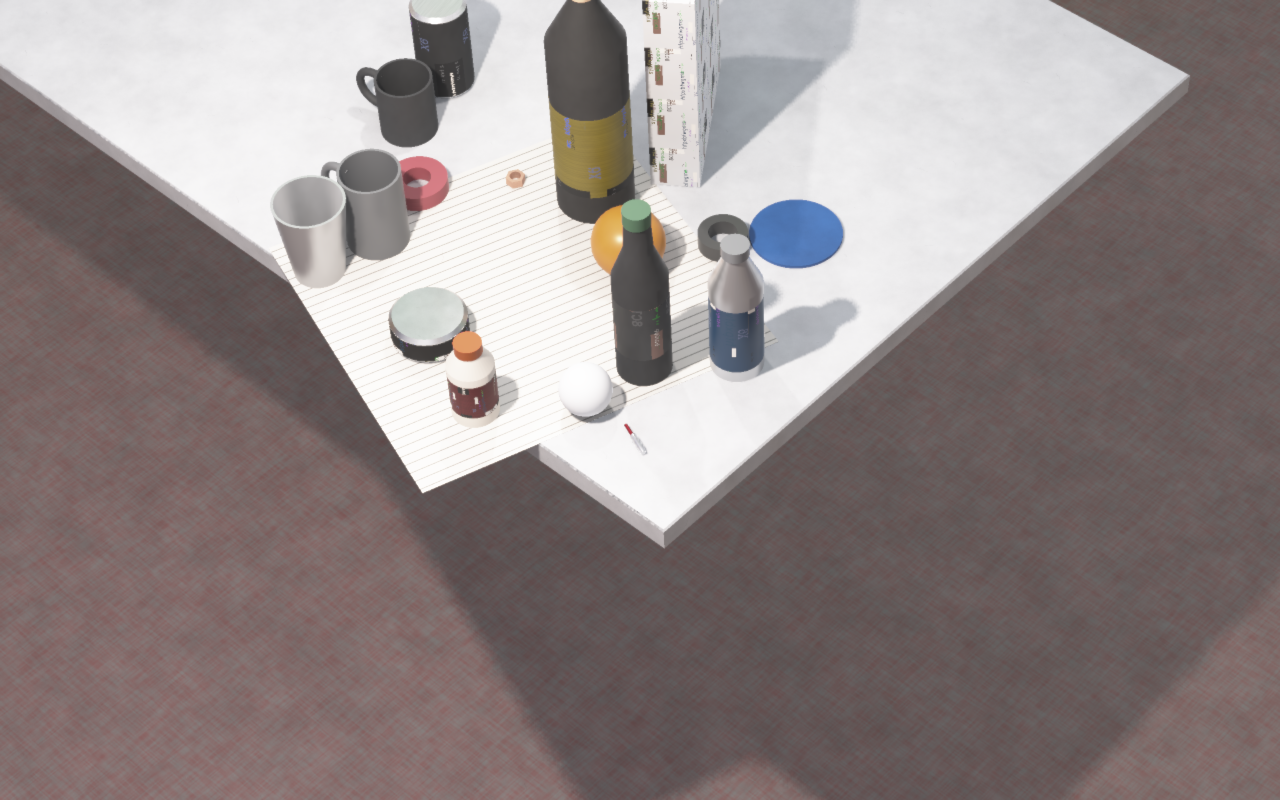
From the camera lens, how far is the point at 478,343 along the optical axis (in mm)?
2813

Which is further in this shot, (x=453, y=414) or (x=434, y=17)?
(x=434, y=17)

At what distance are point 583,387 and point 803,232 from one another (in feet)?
1.167

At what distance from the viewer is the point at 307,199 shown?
3002 millimetres

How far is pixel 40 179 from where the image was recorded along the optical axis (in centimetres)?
434.1

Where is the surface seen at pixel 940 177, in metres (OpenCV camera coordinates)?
(0.336, -0.249, 3.096)

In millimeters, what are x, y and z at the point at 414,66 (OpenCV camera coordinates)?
(-257, -380, 3150)

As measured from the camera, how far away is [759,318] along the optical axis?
2850 mm

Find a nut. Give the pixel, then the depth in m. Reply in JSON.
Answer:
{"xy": [515, 175], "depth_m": 3.117}

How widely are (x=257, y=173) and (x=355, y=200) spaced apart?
0.213 meters

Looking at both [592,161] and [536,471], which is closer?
[592,161]

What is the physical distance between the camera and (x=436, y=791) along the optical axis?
3.561m

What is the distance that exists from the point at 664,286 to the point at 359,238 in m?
0.397

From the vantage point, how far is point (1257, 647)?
366.1cm

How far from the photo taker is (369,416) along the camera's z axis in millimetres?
3989

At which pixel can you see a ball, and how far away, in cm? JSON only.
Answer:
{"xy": [585, 389], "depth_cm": 284.0}

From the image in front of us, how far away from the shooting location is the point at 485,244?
10.016 ft

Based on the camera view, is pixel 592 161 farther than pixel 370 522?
No

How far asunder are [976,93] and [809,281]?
35.6 centimetres
